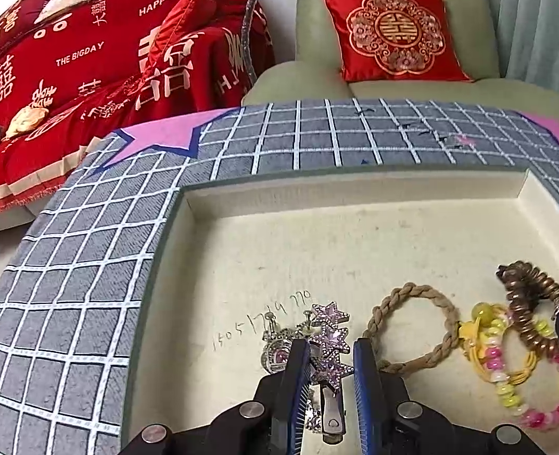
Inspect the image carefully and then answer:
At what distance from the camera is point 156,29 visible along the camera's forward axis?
3.792 feet

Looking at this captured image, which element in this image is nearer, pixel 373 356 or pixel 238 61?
pixel 373 356

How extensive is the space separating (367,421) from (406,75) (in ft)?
3.183

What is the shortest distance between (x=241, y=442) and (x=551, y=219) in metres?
0.266

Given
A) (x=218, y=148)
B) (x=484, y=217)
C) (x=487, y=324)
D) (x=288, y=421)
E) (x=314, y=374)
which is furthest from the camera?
(x=218, y=148)

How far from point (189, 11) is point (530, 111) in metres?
1.026

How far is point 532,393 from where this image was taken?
11.3 cm

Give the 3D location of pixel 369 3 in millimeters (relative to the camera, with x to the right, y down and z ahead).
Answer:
(247, -726, 819)

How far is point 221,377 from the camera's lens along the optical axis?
15.4 cm

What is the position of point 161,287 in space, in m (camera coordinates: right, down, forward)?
(-0.070, 0.033, 0.177)

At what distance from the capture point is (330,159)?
0.998 ft

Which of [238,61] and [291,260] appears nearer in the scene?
[291,260]

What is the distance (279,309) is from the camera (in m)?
0.181

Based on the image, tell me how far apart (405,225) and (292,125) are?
207mm

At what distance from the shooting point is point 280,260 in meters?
0.209

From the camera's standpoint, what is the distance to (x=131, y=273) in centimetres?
22.2

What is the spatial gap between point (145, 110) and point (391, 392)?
2.995ft

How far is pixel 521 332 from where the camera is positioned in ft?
0.436

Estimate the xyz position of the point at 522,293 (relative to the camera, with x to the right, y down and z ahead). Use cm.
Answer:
(13.4, 3.4, 13.9)

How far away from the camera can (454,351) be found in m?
0.143

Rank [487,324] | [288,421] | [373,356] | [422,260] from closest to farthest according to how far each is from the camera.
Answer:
1. [288,421]
2. [373,356]
3. [487,324]
4. [422,260]

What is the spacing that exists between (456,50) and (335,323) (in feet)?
3.735

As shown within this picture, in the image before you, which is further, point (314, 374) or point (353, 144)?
point (353, 144)
